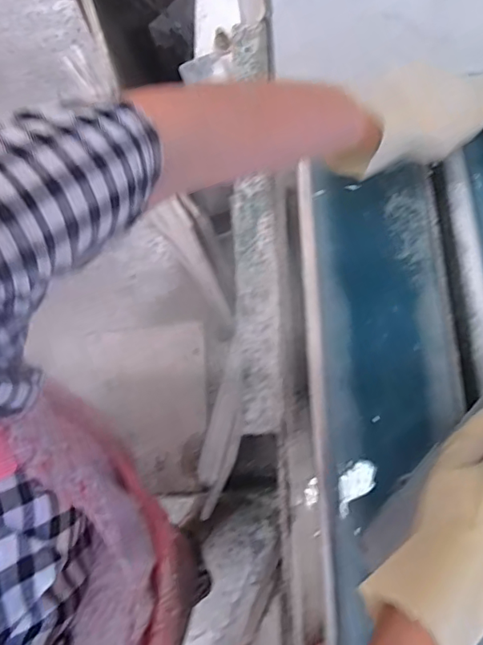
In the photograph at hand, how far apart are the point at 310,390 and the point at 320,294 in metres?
0.09

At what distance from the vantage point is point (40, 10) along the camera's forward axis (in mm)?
1582

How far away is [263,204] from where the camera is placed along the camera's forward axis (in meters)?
0.52

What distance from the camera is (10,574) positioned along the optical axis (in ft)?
0.71

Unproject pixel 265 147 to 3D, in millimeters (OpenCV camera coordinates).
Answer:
(16, -113, 317)

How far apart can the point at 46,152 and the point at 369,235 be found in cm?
34.4

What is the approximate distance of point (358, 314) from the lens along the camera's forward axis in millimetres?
487

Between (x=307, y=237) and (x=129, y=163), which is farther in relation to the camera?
(x=307, y=237)

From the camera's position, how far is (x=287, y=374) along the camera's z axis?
48.6 cm

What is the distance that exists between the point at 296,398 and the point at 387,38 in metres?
0.40

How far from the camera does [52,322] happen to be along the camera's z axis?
1.36m

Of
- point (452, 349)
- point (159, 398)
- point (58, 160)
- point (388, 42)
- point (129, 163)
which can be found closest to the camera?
point (58, 160)

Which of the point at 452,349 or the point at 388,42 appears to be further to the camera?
the point at 388,42

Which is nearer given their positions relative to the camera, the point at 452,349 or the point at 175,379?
the point at 452,349

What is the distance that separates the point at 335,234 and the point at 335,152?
0.471 feet

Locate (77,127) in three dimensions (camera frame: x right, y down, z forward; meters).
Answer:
(-0.078, -0.095, 0.243)

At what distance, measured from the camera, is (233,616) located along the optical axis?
119.4 cm

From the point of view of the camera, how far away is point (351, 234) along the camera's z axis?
1.636 feet

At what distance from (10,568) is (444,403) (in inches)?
14.18

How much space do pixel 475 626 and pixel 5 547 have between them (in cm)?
25.6

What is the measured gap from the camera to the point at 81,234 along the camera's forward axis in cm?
24.2

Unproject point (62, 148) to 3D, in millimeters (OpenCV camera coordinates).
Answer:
(-81, -81, 234)

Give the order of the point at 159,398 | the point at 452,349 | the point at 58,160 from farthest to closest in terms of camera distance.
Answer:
the point at 159,398, the point at 452,349, the point at 58,160
